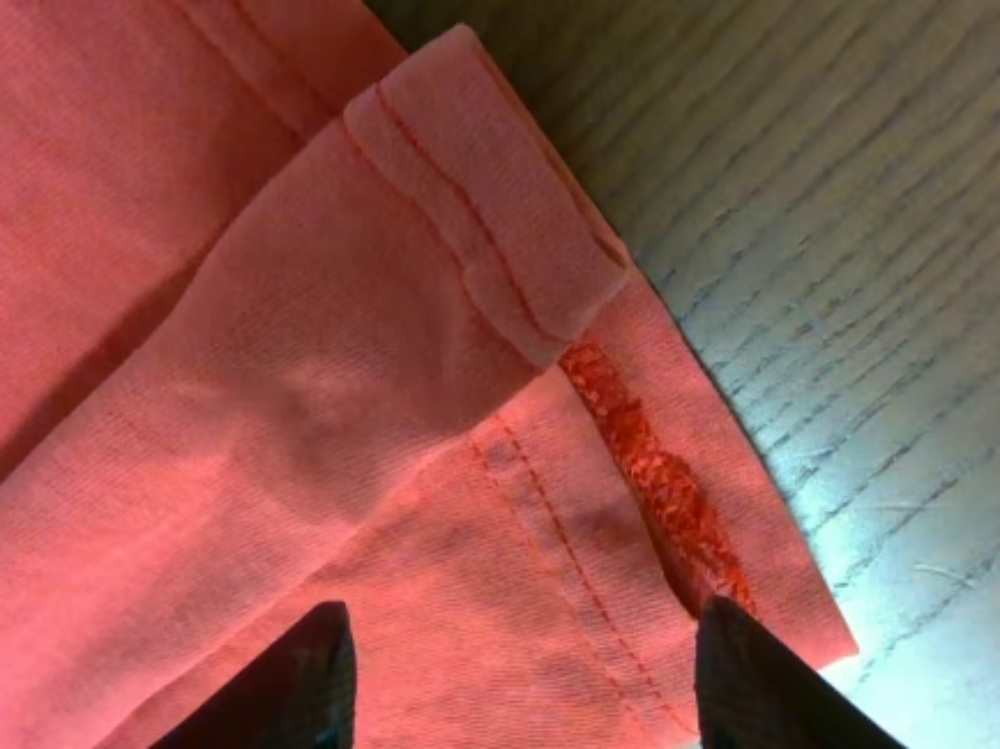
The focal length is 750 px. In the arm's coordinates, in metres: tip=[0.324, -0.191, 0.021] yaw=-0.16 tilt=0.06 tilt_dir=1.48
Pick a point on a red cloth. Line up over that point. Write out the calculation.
Red cloth: at (100, 482)
Going straight down, the gripper lands at: (521, 538)
Gap right in the image ≈ -0.065 m
Gap up in the image ≈ 0.012 m
Image right, in the arm's axes = (cos(yaw), sin(yaw)) = (cos(-0.16), sin(-0.16)) = (0.987, -0.159)
Image up, in the arm's axes = (-sin(yaw), cos(yaw)) = (0.159, 0.987)
Move = gap right × image right + gap up × image up = -0.065 × (0.987, -0.159) + 0.012 × (0.159, 0.987) = (-0.062, 0.022) m
New position = tip + move = (0.324, -0.191) + (-0.062, 0.022) = (0.262, -0.169) m
Length of the move = √((-0.062)² + 0.022²) = 0.066 m
Lined up before the move (within 0.02 m)? 0.066 ≥ 0.02, so no
